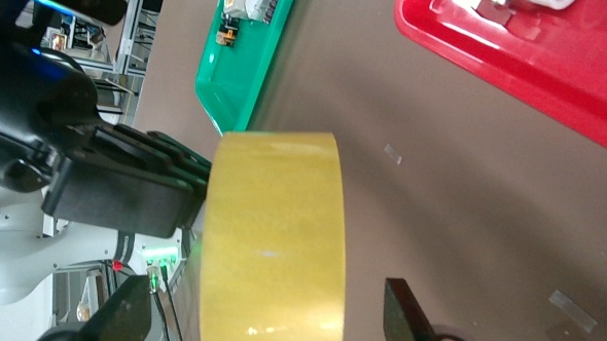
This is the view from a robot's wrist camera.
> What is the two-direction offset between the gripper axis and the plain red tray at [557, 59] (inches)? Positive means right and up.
8.4, 4.2
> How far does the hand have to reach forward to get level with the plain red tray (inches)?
6.1
